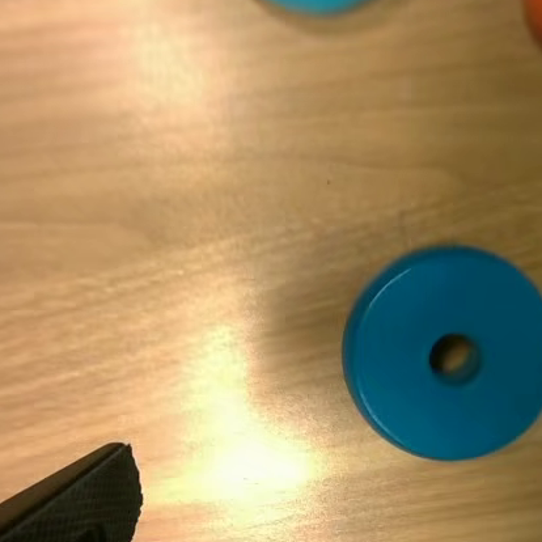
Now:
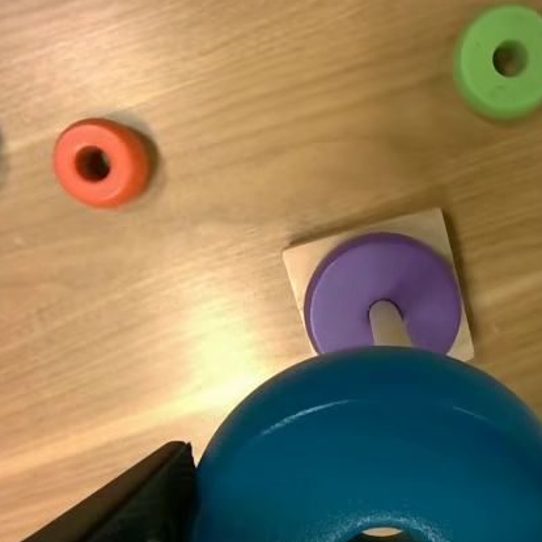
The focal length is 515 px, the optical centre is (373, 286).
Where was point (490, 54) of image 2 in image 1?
out of view
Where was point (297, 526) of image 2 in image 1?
moved
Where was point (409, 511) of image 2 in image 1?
moved
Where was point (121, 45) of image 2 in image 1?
out of view
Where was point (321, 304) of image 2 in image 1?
out of view
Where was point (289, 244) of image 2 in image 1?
out of view
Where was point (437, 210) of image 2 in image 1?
out of view
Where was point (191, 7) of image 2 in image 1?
out of view
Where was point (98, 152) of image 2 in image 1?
out of view
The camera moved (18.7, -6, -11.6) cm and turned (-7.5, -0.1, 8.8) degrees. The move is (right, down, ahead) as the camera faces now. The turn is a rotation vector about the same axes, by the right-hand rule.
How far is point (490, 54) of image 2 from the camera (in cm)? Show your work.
Match in image 1: out of view, so can't triangulate
Estimated depth ≈ 24.4 cm
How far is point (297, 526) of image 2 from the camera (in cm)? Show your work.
Match in image 1: it moved, so can't triangulate
Estimated depth ≈ 7.7 cm
